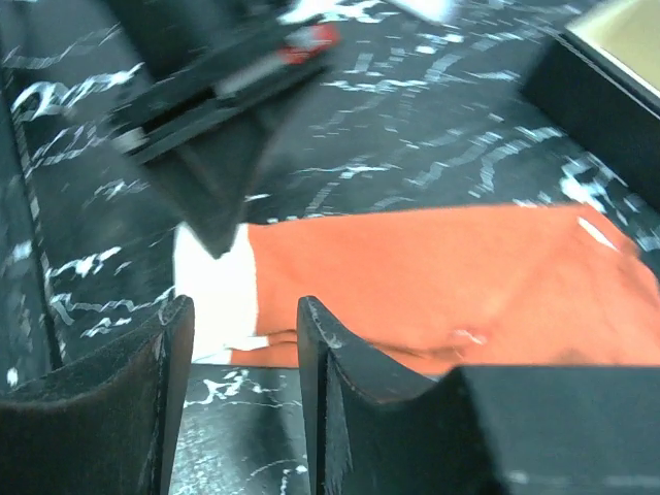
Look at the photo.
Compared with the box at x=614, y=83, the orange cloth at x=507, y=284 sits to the left in the photo.
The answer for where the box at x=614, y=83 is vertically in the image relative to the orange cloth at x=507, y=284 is up.
